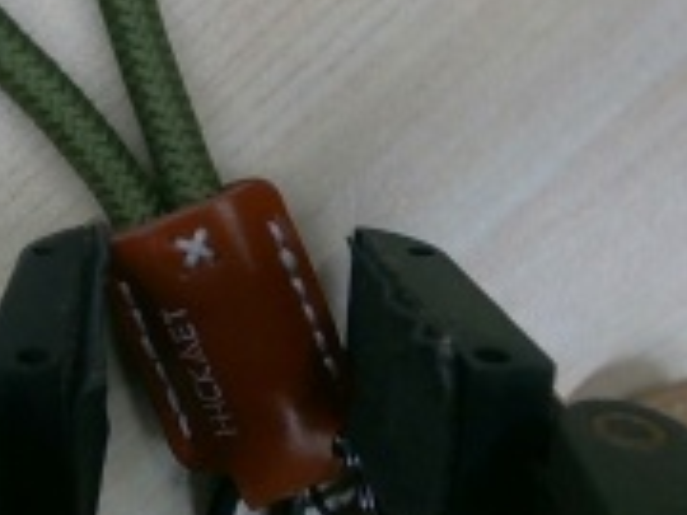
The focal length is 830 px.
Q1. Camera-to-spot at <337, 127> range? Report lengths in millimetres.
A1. 110 millimetres

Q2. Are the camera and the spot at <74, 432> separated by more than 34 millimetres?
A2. yes

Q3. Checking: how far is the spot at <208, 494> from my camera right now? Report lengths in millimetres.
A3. 111 millimetres

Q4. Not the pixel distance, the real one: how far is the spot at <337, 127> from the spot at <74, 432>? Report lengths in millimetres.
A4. 59 millimetres

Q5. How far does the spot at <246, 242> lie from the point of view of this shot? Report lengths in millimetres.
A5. 93 millimetres

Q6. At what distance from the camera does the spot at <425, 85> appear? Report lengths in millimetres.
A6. 113 millimetres

